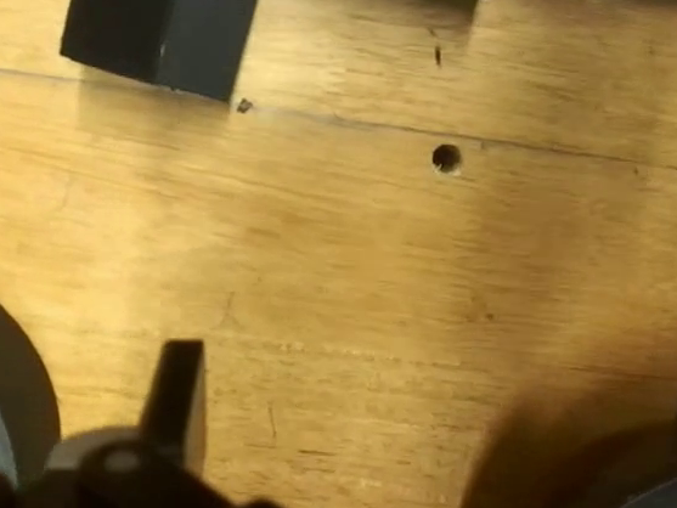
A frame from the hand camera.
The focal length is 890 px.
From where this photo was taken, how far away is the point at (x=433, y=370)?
31.1 centimeters
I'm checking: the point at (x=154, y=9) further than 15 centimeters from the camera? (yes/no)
yes
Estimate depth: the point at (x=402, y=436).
31.5 centimeters
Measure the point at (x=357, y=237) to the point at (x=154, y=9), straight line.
10.4 centimeters
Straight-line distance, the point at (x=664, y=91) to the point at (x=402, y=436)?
14.5 centimeters
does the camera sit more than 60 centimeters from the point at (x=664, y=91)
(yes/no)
no
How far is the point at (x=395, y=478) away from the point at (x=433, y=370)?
4.1 centimeters
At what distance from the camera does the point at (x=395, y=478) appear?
31.7 centimeters
